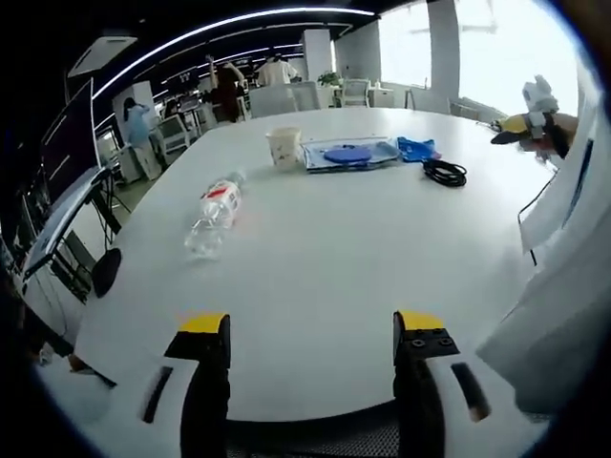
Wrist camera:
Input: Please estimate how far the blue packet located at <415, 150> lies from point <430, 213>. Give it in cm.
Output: 25.4 centimetres
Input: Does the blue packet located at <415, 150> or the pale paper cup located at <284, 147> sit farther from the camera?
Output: The blue packet
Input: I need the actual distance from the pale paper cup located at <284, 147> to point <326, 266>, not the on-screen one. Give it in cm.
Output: 25.4 centimetres
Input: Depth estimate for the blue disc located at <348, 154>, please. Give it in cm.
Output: 42.8 centimetres
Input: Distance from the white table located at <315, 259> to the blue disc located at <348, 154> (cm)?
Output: 29.1 centimetres
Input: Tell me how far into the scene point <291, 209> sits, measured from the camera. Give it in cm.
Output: 30.8 centimetres
